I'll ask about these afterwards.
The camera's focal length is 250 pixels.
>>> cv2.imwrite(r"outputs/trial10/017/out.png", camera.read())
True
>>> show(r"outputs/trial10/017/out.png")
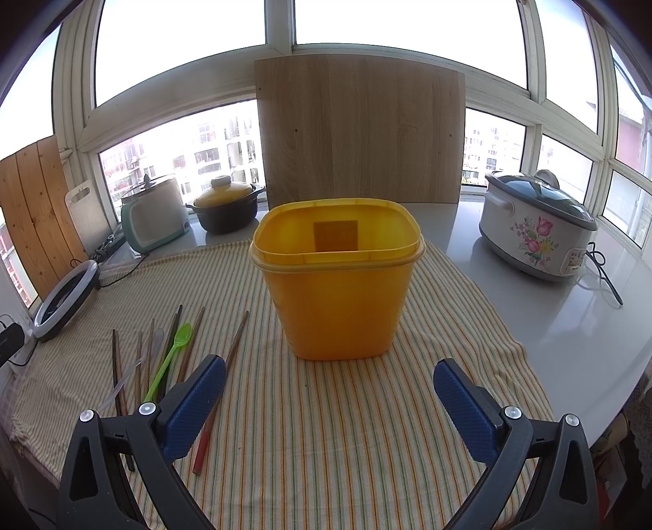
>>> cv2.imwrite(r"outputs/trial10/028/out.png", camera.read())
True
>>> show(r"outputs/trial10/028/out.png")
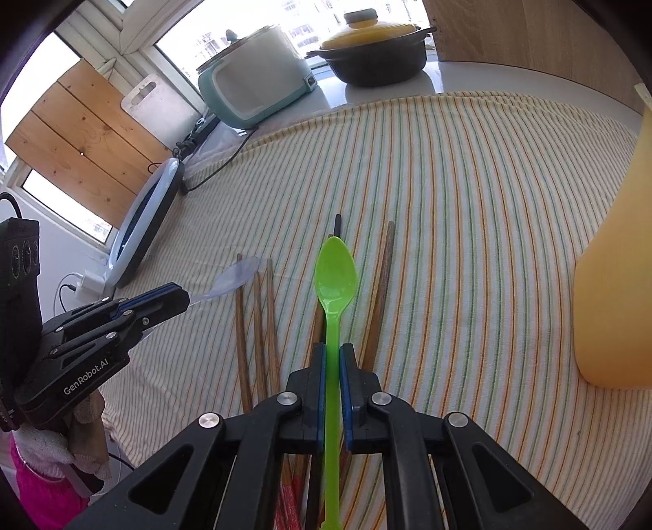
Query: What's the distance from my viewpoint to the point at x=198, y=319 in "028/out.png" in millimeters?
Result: The camera is separated from the point at x=198, y=319 in "028/out.png" by 218 millimetres.
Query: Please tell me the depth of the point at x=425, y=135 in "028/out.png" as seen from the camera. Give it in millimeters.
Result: From the lens, the point at x=425, y=135 in "028/out.png" is about 197 millimetres away.
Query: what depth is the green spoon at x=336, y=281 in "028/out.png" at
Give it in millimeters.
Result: The estimated depth of the green spoon at x=336, y=281 in "028/out.png" from the camera is 131 millimetres.
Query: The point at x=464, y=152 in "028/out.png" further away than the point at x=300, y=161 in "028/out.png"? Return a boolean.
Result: false
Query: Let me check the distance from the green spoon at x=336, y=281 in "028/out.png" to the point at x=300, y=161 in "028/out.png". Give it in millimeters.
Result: The distance from the green spoon at x=336, y=281 in "028/out.png" to the point at x=300, y=161 in "028/out.png" is 176 millimetres.
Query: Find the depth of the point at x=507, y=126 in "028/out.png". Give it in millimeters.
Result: Seen from the camera, the point at x=507, y=126 in "028/out.png" lies at a depth of 164 millimetres.
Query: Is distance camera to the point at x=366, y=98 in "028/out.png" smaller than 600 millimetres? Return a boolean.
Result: true
